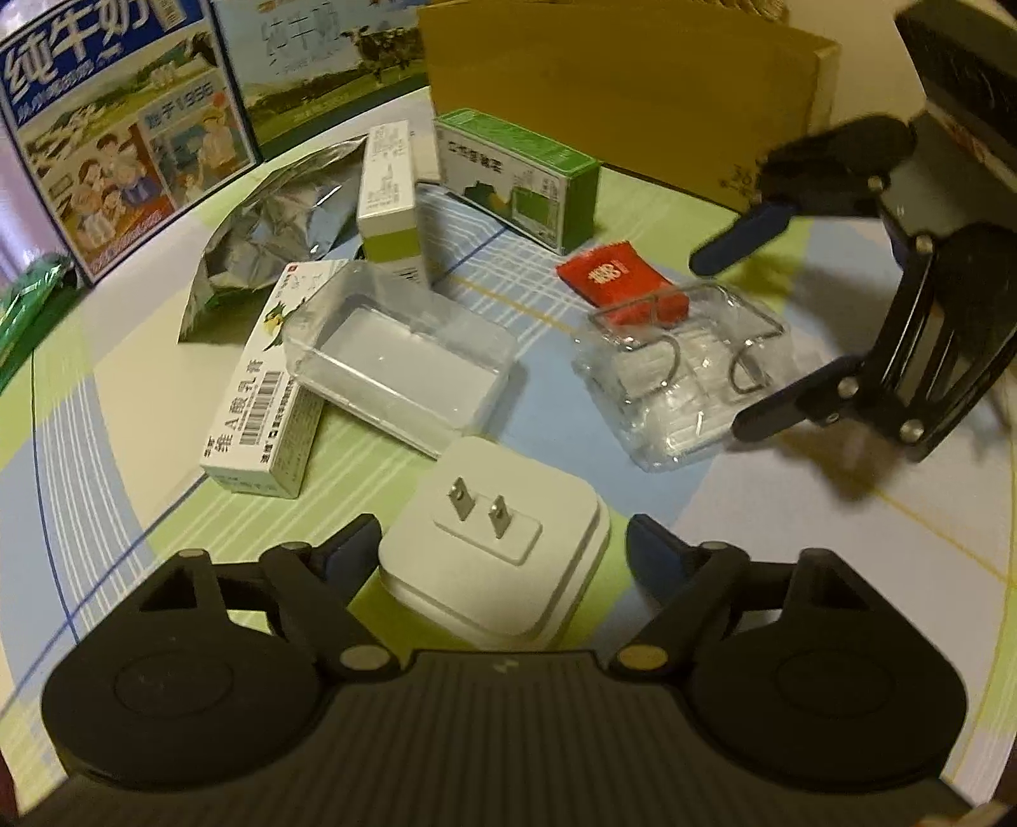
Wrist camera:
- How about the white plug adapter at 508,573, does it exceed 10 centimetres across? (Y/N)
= N
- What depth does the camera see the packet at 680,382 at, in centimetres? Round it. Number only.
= 18
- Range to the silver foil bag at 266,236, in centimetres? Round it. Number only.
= 24
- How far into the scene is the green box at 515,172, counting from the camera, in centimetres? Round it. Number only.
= 24
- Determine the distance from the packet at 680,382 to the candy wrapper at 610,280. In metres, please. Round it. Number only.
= 0.06
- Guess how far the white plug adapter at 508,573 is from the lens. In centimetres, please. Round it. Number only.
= 12
